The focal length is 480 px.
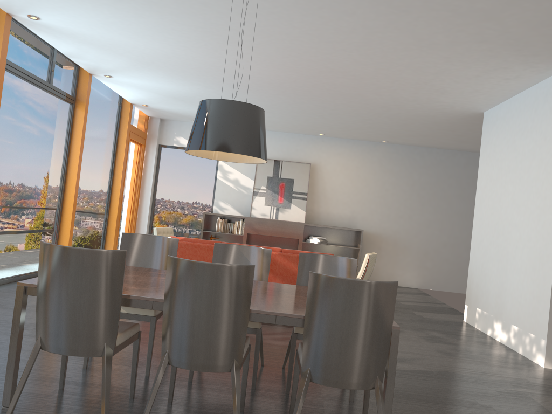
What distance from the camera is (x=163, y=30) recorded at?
529 centimetres

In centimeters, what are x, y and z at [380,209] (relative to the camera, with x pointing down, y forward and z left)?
(16, 1068, -234)

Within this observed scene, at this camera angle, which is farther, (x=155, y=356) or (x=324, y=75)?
(x=324, y=75)

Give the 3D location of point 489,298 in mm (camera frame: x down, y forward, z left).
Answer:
(1271, 6324, -2828)

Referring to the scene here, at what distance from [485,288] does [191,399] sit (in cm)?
479

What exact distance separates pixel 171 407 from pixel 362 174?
842cm

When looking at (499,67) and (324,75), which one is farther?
(324,75)

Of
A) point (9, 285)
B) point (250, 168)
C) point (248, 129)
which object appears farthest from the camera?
point (250, 168)

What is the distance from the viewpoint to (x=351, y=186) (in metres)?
10.7

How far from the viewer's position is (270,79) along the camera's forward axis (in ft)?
22.1

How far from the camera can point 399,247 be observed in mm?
10643

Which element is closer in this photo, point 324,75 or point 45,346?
point 45,346

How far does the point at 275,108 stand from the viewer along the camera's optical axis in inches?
333

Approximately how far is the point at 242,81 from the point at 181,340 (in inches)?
202

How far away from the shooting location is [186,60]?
20.6 feet

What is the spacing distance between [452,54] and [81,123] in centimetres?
548

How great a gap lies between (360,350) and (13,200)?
5363mm

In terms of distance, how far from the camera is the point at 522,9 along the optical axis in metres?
3.92

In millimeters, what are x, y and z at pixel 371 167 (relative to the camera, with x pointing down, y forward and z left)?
(-783, 10720, -2146)

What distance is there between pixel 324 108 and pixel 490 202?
3.05m

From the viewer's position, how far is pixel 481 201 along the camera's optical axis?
6946 mm

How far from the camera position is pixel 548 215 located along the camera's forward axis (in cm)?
512

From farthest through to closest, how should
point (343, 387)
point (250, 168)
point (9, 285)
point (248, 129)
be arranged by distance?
point (250, 168) → point (9, 285) → point (248, 129) → point (343, 387)
